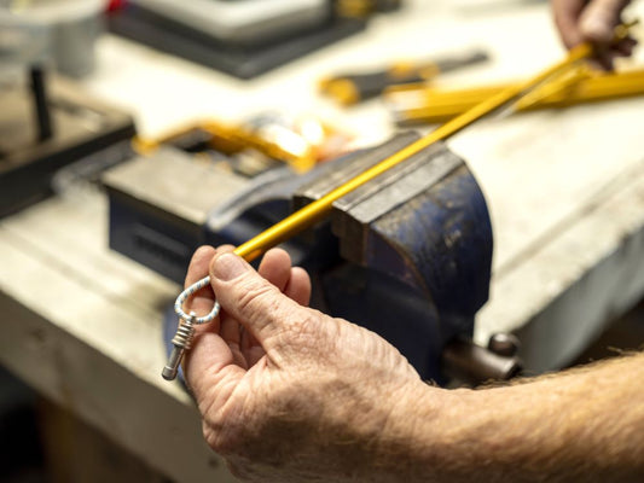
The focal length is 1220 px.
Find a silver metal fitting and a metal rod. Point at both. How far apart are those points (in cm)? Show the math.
Silver metal fitting: pixel (180, 345), depth ~ 73.4 cm
Metal rod: pixel (40, 103), depth ~ 109.8 cm
Gap across the image ~ 25.3 cm
Depth gap = 109.8 - 73.4 = 36.4 cm
Total distance = sqrt(gap across the image**2 + depth gap**2) = sqrt(25.3**2 + 36.4**2) = 44.3 cm
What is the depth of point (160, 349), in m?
0.925
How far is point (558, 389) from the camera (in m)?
0.701
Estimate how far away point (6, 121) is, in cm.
115.1
